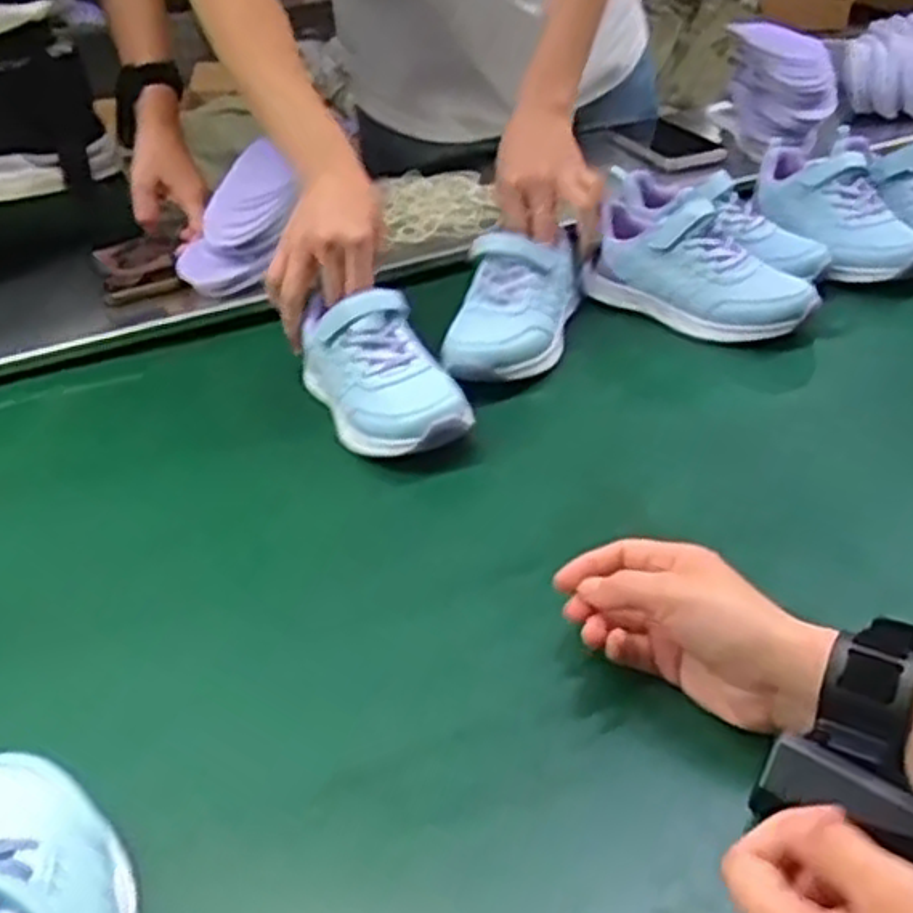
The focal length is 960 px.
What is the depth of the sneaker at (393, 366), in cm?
70.2
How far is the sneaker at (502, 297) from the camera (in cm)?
76.3
